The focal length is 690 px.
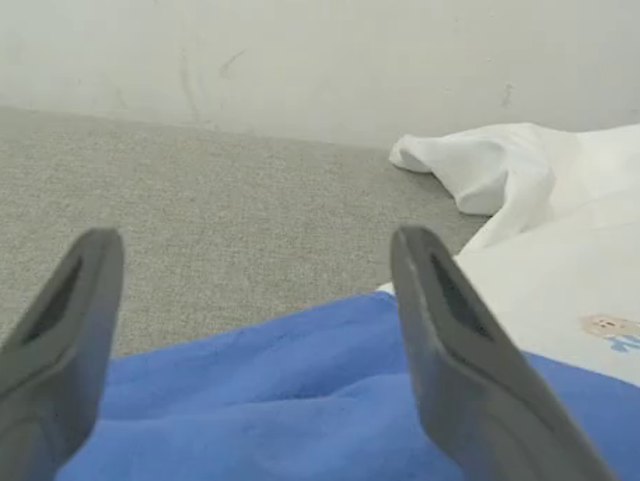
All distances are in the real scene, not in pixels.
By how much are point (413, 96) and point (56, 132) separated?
0.30 metres

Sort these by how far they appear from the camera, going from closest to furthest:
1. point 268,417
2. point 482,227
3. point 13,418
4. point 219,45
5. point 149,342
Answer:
point 13,418 → point 268,417 → point 149,342 → point 482,227 → point 219,45

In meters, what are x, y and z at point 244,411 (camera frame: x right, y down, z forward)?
(-0.022, 0.048, 0.200)

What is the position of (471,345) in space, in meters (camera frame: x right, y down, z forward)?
(0.017, 0.012, 0.081)

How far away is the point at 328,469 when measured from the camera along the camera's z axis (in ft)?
0.61

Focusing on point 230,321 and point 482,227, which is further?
point 482,227

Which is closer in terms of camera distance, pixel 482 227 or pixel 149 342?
pixel 149 342

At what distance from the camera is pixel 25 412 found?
0.07m

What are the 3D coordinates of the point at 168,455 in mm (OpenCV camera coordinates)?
(-40, 56, 188)

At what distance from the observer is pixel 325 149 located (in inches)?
15.88

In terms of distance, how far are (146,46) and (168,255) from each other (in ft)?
0.99

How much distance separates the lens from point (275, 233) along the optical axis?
32.4 centimetres

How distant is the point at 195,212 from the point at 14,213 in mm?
86

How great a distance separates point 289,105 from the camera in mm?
575

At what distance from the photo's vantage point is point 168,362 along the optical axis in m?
0.24

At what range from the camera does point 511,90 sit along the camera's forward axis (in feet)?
1.85

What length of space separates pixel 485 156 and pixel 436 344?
0.30 m

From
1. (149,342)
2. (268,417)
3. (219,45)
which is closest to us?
(268,417)

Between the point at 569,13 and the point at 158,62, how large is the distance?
0.33 meters

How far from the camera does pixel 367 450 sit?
0.622ft

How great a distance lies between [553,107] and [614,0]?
0.10 metres

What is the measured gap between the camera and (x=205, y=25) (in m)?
0.53

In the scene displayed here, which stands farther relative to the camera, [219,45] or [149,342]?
[219,45]
